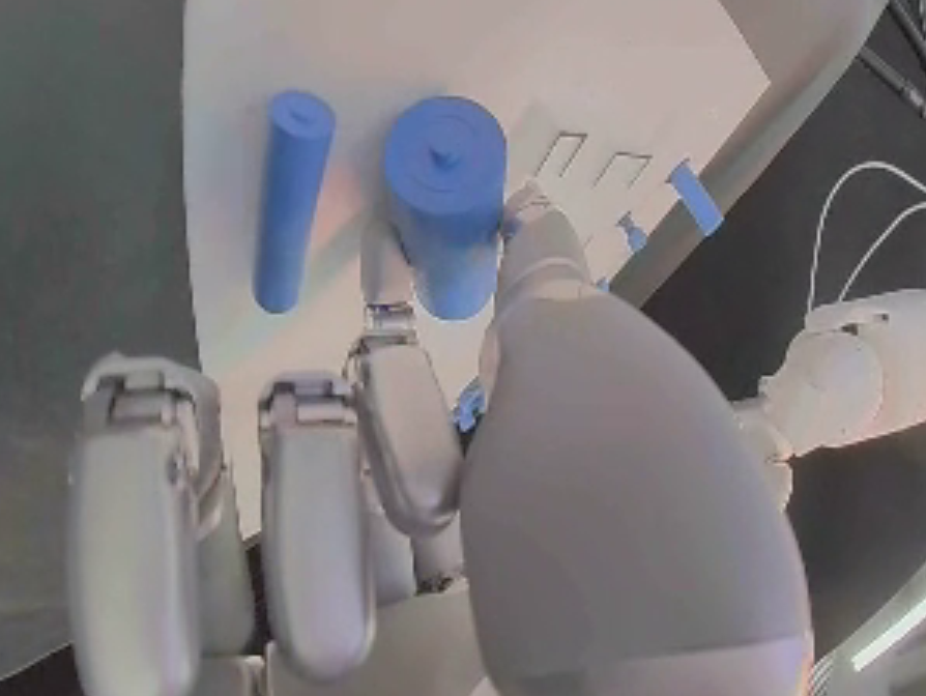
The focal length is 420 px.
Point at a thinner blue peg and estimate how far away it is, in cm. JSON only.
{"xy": [293, 197], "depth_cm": 8.4}
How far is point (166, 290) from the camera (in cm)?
9.9
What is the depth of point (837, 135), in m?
0.512
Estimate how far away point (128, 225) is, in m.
0.078
